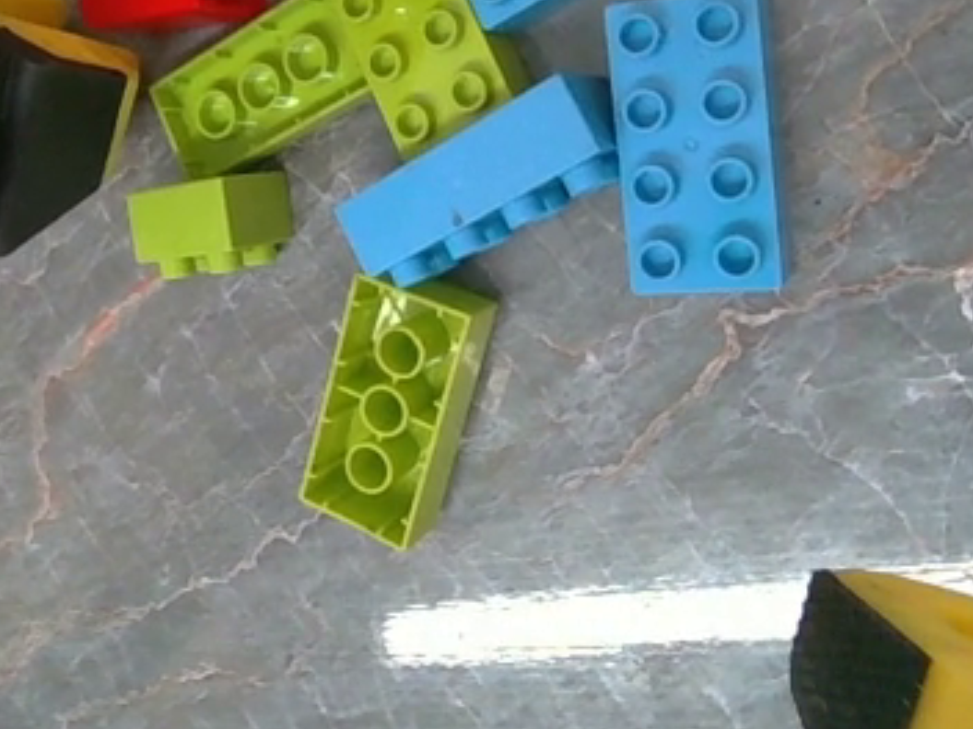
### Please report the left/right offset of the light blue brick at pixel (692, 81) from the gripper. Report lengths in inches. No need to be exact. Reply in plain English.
For the light blue brick at pixel (692, 81): 3 in right.

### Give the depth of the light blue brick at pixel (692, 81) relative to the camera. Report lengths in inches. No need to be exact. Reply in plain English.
The depth is 9 in.

